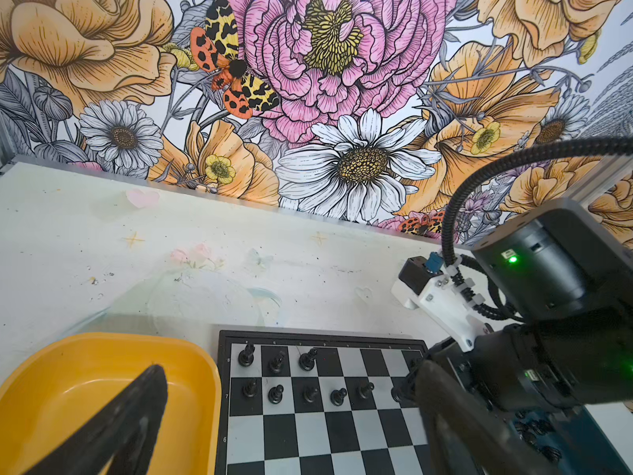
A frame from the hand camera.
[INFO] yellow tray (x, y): (67, 383)
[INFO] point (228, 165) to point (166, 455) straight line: 0.420 m
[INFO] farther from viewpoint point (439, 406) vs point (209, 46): point (209, 46)
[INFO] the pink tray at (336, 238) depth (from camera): not in this picture
